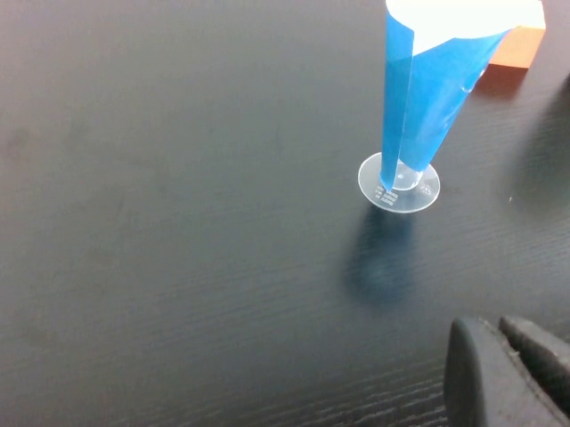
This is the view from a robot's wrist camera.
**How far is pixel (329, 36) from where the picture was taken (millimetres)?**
454mm

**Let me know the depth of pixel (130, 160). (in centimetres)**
36.0cm

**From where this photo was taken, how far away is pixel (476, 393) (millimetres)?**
95mm

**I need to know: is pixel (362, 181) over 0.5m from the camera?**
no

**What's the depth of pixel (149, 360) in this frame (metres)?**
0.274m

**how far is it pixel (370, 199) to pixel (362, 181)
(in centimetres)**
1.6cm

